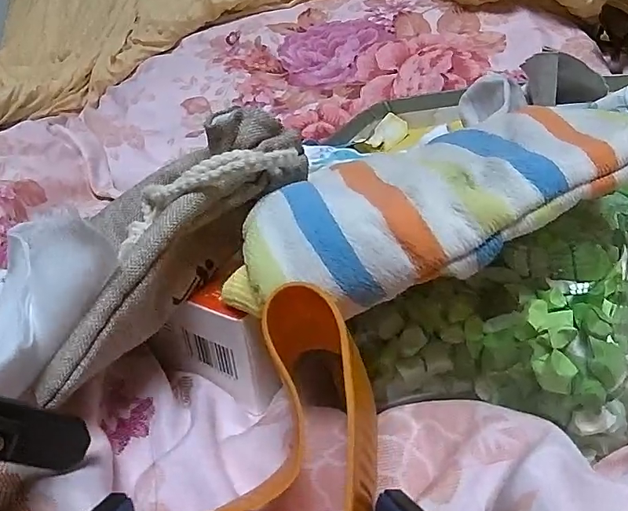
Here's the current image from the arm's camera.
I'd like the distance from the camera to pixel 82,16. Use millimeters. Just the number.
874
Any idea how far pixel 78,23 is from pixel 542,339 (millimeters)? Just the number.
935
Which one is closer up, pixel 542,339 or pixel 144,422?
pixel 542,339
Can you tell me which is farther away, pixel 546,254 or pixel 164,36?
pixel 164,36
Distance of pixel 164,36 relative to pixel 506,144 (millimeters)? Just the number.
667
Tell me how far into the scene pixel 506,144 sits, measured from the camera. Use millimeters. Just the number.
187
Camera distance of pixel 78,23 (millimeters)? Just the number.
868
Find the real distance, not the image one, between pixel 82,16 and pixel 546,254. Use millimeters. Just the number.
929
